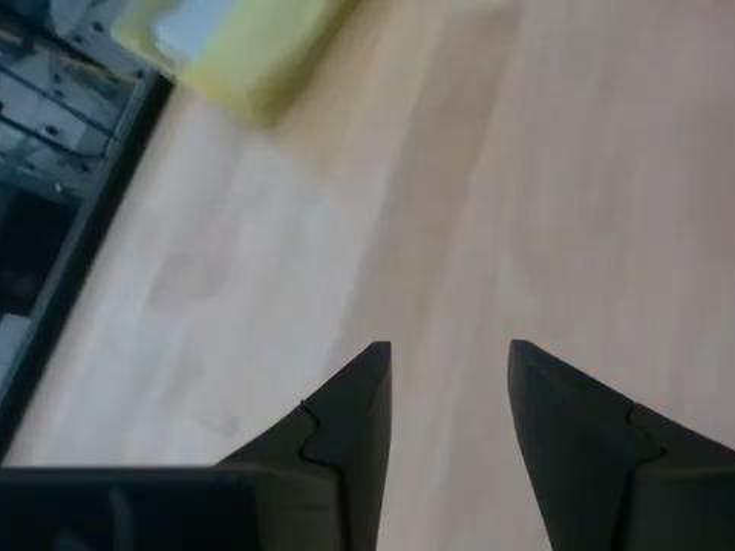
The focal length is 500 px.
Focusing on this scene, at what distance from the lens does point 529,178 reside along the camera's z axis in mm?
201

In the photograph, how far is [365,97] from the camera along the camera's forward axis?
0.289 meters

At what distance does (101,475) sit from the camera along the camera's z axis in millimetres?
37

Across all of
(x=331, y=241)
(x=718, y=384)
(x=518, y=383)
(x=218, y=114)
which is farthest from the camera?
(x=218, y=114)

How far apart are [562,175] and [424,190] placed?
0.066 metres

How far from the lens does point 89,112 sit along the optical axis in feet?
9.490

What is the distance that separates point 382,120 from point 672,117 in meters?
0.146

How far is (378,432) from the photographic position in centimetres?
8.4

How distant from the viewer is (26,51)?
2.660 metres

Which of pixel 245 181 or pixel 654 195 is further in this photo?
pixel 245 181

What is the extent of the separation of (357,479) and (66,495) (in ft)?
0.129

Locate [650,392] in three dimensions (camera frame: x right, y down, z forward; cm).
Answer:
(8.8, 3.6, 14.6)

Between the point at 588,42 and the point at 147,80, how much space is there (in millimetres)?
412

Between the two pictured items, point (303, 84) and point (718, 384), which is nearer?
point (718, 384)

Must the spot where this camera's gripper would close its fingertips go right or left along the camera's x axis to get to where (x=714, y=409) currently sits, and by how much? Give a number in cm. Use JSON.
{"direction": "right", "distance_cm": 8.1}

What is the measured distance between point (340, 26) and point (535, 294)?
24.3cm

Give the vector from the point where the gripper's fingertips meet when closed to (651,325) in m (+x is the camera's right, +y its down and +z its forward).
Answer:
(0.073, -0.004, 0.044)

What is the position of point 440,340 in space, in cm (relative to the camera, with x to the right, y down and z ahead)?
(3.0, 2.7, 20.0)

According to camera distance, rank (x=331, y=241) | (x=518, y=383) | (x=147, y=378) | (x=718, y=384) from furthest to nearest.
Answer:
(x=147, y=378)
(x=331, y=241)
(x=718, y=384)
(x=518, y=383)

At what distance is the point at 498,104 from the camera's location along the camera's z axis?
225 millimetres

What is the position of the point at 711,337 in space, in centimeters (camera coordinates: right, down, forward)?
(10.4, 1.9, 14.1)

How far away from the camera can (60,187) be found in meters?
2.330

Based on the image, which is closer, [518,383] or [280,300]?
[518,383]

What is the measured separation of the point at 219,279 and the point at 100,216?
206mm

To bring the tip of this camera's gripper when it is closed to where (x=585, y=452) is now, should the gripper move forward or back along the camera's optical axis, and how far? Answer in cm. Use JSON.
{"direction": "back", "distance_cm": 4.0}

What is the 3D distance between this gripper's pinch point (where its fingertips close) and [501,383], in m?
0.078

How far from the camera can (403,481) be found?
0.188 m
